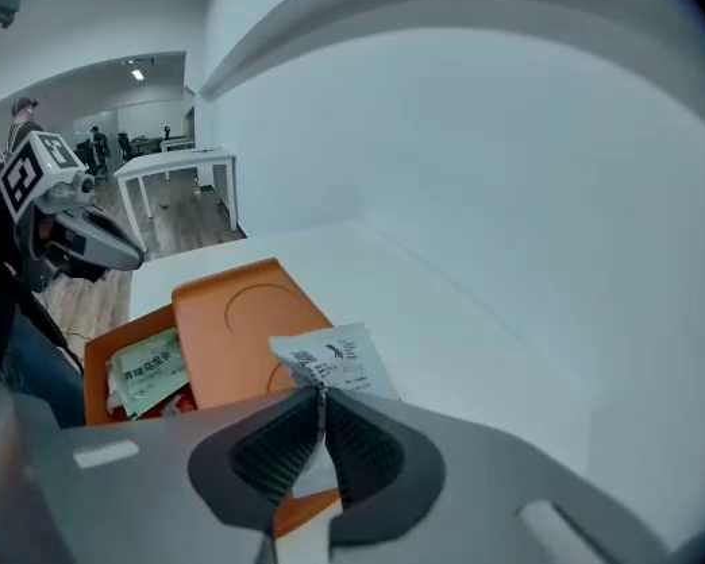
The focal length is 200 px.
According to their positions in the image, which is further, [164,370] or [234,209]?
[234,209]

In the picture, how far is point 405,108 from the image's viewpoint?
16.70 inches

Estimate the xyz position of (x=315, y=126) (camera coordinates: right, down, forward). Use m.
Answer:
(-0.129, -0.610, 0.676)

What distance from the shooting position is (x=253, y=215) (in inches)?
57.87

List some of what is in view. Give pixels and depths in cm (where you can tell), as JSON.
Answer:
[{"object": "white packet", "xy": [339, 356]}, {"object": "orange tray", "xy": [231, 312], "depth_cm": 18.7}]

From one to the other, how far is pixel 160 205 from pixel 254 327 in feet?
11.362

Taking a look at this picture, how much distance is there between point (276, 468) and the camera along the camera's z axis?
6.6 cm

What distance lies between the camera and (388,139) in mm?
493

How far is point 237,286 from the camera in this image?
0.700 feet

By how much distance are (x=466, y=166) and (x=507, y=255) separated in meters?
0.203

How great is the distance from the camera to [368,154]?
55.7 centimetres

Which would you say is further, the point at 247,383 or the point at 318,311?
the point at 318,311

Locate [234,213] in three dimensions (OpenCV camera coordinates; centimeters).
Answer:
(-118.8, -71.0, 181.6)

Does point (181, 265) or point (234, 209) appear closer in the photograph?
point (181, 265)

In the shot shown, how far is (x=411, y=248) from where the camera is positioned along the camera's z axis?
0.548m

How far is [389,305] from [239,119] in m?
1.849

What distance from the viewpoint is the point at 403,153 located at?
478mm

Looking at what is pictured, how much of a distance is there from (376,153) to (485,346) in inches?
21.71
